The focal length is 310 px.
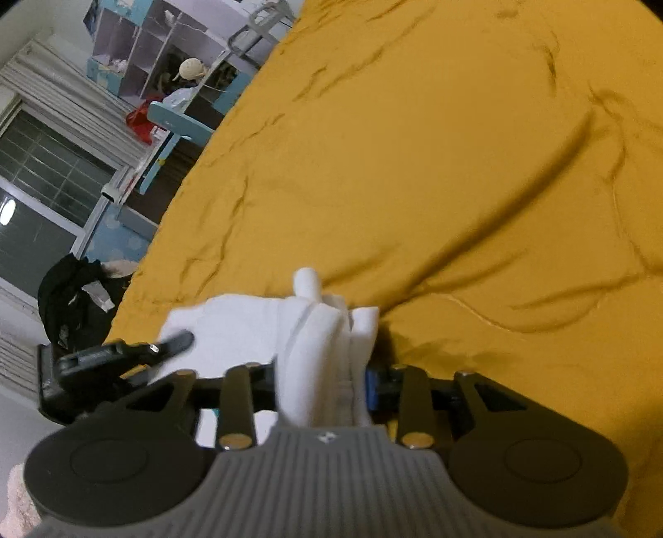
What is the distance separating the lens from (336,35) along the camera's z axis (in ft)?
1.862

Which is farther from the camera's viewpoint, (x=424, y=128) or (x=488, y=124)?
(x=424, y=128)

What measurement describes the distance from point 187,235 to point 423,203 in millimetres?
405

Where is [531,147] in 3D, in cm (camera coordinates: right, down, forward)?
(10.7, -7.1, 13.1)

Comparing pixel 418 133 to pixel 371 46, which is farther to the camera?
pixel 371 46

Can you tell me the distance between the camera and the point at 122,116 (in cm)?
207.0

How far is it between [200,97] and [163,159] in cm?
49.8

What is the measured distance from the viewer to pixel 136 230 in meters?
2.102

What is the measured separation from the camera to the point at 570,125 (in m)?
0.116

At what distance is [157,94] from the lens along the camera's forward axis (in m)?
2.170

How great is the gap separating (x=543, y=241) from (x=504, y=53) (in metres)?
0.182

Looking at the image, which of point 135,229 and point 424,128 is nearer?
point 424,128

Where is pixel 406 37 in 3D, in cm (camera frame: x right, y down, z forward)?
(9.7, -31.5, 30.4)

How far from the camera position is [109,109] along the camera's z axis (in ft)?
6.433

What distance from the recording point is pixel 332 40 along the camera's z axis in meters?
0.555

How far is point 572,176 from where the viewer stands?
0.111 meters

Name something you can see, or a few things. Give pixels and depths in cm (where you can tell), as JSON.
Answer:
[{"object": "blue table", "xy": [170, 123], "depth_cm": 99.0}, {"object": "window", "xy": [37, 177]}, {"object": "yellow bedspread", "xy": [456, 165], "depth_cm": 16.5}]

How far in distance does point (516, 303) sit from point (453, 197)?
0.072 metres
